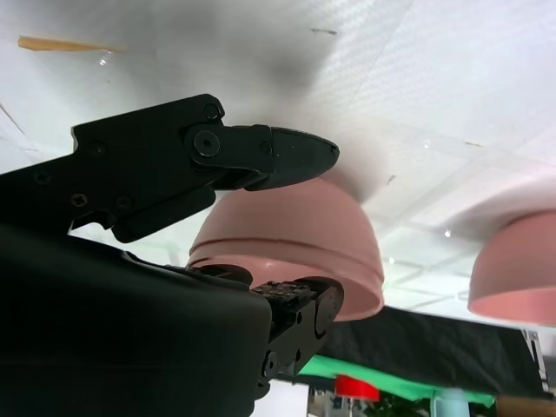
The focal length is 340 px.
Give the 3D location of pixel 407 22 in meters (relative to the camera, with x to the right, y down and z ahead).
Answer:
(0.046, -0.068, 0.121)

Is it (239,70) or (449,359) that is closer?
(239,70)

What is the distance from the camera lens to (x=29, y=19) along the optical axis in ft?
0.451

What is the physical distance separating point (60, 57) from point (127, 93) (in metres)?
0.031

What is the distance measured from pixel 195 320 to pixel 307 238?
0.102 metres

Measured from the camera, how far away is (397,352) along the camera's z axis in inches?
28.03

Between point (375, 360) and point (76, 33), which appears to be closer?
point (76, 33)

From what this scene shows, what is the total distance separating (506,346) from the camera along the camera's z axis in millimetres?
733

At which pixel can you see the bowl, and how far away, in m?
(517, 274), 0.196 m

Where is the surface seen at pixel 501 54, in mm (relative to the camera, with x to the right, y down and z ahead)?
(84, -60, 129)

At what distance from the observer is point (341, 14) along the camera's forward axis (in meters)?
0.121

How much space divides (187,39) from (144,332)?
0.120 meters

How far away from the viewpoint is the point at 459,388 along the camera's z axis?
2.408 feet

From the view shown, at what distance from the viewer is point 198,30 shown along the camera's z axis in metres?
0.134

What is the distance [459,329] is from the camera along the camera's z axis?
2.410 ft

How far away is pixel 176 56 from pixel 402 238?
0.236 meters

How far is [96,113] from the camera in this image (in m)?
0.190
